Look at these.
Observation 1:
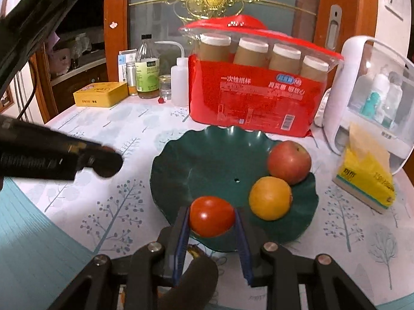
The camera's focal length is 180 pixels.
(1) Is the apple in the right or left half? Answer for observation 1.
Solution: Right.
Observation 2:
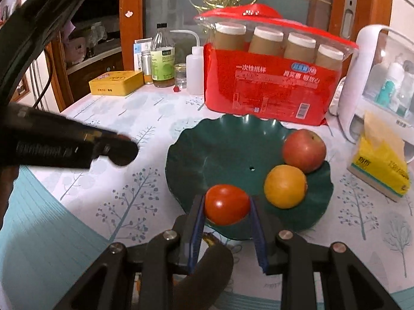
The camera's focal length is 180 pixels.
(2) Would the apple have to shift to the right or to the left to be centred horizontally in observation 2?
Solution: Left.
